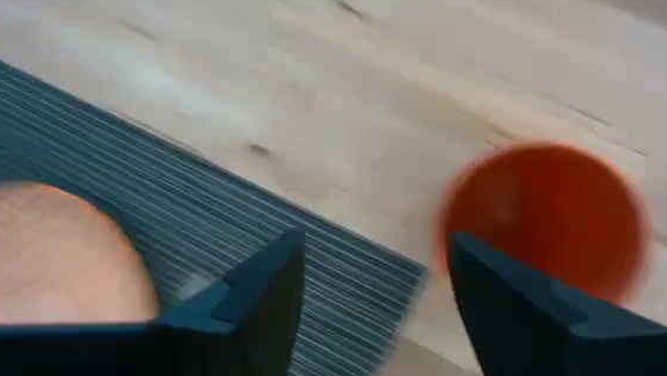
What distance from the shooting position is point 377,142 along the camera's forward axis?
0.858 ft

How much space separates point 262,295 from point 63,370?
1.35 inches

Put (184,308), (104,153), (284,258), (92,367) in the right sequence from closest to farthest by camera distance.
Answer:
(92,367) → (184,308) → (284,258) → (104,153)

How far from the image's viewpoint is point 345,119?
0.265 m

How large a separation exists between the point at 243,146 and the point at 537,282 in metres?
0.241

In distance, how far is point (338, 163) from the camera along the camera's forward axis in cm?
26.9

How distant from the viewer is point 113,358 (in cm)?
3.6

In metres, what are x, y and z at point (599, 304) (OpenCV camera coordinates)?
(0.046, 0.020, 0.064)

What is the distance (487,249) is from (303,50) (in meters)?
0.217

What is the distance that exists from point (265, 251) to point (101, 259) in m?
0.281

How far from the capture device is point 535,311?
6.5 centimetres

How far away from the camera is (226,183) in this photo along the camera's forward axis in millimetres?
287

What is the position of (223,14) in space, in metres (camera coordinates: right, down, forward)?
(-0.080, -0.127, 0.278)

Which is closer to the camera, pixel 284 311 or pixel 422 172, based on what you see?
pixel 284 311

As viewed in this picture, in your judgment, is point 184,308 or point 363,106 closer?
point 184,308

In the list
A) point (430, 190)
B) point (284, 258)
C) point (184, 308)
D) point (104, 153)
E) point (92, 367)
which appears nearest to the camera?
point (92, 367)

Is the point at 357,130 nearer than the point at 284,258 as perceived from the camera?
No

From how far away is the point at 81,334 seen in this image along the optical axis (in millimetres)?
36

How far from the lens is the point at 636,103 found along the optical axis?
225 millimetres

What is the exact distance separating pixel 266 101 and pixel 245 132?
2.8 cm

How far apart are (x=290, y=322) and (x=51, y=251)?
0.327 m

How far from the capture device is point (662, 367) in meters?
0.042

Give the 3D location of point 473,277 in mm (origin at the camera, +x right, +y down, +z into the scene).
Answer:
(33, 21, 88)
